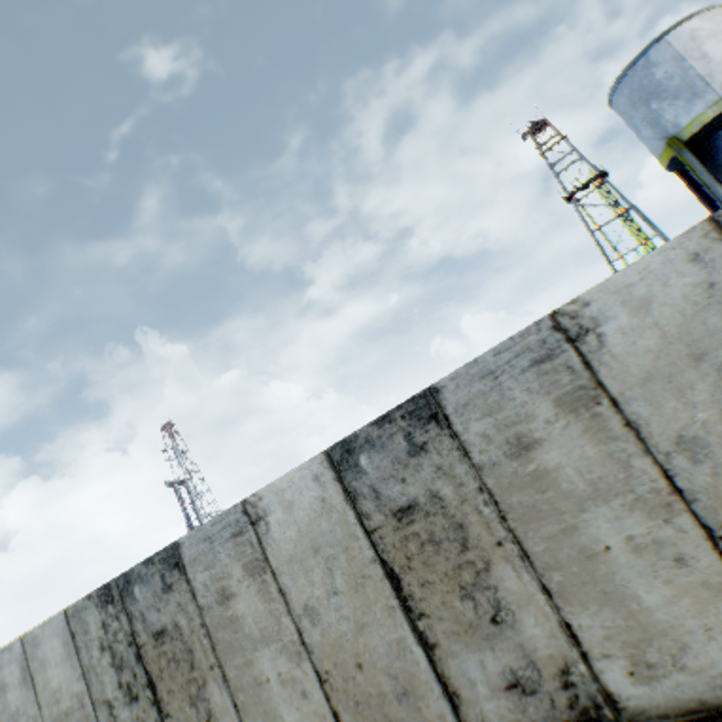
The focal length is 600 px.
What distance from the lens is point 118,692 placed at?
7423 millimetres

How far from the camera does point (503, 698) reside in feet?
17.4

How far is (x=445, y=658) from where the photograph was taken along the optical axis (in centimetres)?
552

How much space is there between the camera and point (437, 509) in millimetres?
5569

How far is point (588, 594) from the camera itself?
5.02 m

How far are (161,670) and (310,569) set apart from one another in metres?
2.64

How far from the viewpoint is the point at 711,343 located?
4694 mm

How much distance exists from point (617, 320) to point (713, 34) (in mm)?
20287

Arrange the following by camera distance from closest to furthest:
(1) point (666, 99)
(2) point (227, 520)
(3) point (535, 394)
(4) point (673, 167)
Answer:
(3) point (535, 394) → (2) point (227, 520) → (1) point (666, 99) → (4) point (673, 167)

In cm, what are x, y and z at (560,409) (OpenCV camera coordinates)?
(152, 38, 513)

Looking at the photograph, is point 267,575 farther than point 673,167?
No

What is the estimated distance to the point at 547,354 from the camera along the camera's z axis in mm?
5177

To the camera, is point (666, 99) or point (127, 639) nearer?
point (127, 639)

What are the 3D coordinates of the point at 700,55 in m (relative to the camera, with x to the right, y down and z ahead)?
(10.25, -9.48, 20.38)

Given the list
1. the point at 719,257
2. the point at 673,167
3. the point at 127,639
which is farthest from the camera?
the point at 673,167

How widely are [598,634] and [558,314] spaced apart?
2451 millimetres

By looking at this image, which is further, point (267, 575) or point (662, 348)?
point (267, 575)

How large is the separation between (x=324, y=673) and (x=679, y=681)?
3.02 meters

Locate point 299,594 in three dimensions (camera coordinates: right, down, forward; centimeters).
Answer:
(-67, 238, 621)

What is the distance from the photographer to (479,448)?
541cm

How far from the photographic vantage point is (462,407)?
5483 mm

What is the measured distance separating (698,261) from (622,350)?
2.58ft

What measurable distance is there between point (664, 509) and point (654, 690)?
1.31 metres
